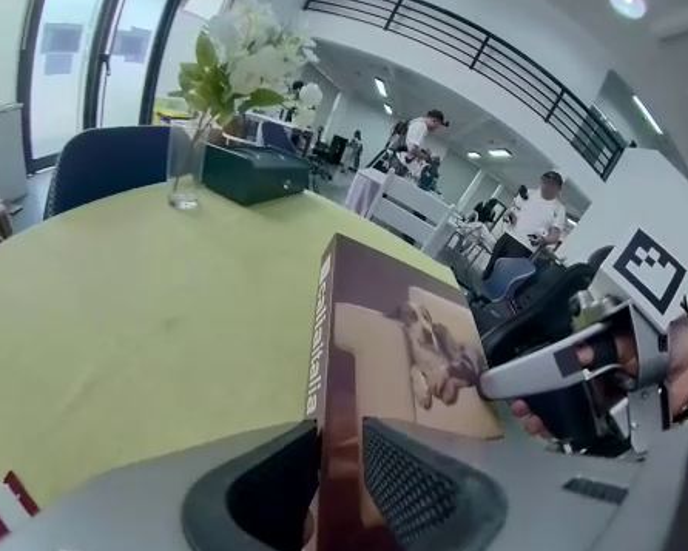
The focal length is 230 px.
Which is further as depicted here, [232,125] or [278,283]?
[232,125]

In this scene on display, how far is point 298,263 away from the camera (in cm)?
34.2

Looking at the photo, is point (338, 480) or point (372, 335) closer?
point (338, 480)

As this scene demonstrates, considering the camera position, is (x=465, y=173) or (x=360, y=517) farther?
(x=465, y=173)

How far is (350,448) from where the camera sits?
0.304ft

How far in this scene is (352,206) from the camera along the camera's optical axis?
1.463m

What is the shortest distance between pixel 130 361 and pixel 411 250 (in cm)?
60.3

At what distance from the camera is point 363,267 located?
0.155m

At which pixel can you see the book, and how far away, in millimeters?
(374, 360), 122 millimeters

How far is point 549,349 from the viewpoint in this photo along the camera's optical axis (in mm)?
125

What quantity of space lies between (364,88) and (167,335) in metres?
7.236

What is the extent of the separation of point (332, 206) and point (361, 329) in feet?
1.792

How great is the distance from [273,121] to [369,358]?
3636 mm

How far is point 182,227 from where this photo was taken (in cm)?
29.6

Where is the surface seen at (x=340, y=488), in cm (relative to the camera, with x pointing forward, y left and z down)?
(8.0, 0.1, 9.6)

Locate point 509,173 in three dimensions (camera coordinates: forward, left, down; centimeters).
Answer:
(452.0, -370.6, -238.1)

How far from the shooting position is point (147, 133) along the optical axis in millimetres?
358

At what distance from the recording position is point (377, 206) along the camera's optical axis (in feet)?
3.805
